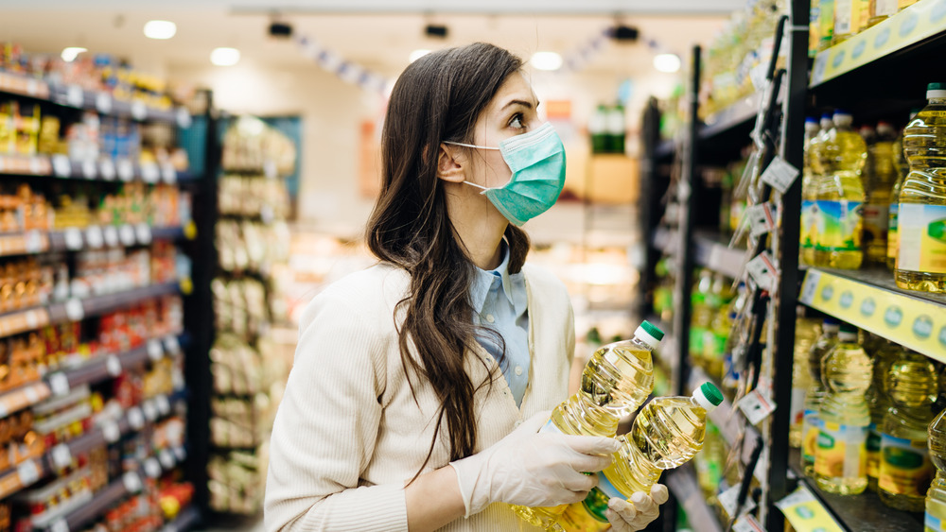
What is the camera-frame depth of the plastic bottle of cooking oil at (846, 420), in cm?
151.9
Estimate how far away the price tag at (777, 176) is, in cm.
144.7
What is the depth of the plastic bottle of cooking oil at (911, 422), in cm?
141.3
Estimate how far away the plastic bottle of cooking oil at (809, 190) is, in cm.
167.8
